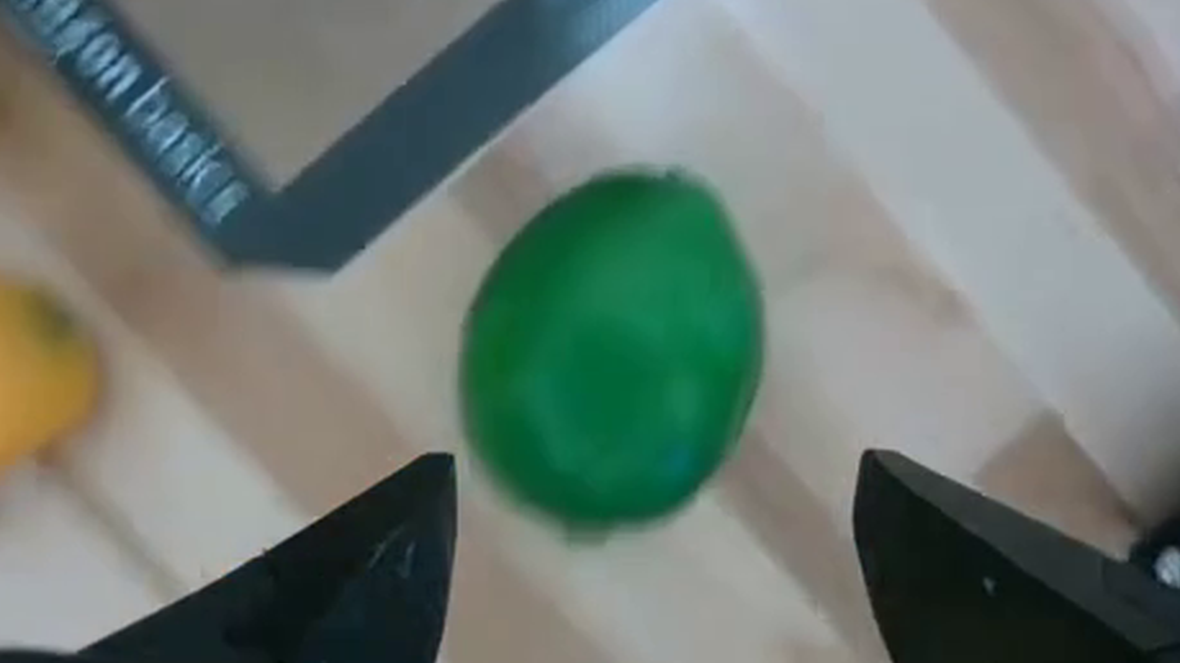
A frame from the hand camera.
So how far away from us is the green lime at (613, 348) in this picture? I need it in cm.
17.8 cm

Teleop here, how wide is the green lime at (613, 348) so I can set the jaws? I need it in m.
0.069 m

